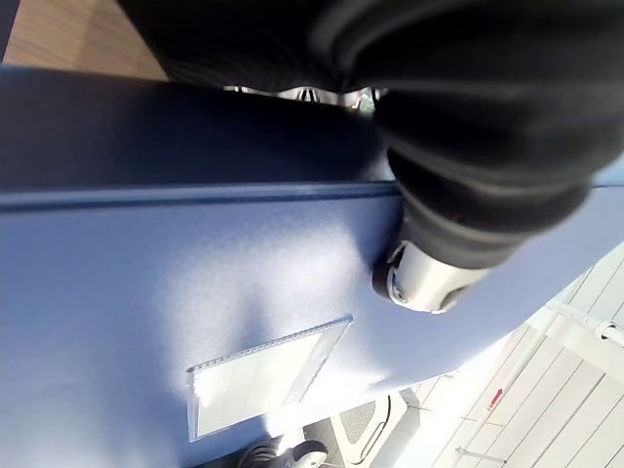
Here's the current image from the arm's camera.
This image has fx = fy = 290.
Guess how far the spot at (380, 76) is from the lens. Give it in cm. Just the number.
5.3

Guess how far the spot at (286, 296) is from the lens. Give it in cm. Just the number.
9.1

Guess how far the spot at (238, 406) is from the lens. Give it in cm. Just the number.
15.4

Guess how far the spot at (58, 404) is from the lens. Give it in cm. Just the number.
9.0

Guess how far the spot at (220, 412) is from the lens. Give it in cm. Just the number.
15.1

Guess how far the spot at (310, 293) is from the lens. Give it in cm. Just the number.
9.5

